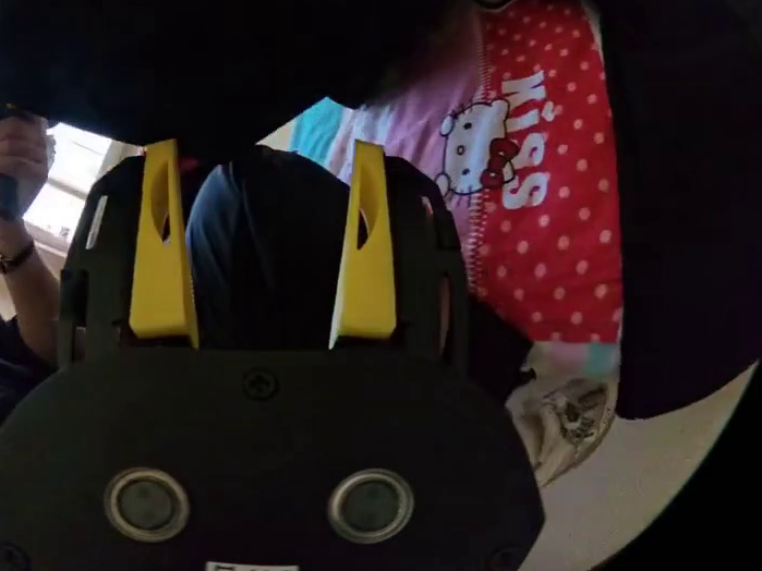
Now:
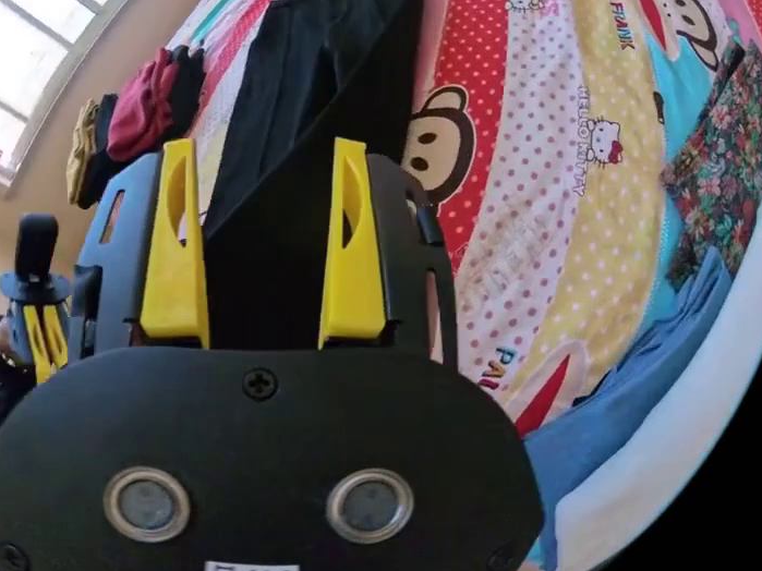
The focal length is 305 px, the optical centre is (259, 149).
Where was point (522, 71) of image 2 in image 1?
out of view
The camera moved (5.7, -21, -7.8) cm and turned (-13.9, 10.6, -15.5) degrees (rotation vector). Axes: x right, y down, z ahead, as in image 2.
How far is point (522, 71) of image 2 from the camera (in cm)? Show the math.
In image 1: out of view, so can't triangulate
Depth ≈ 27.4 cm
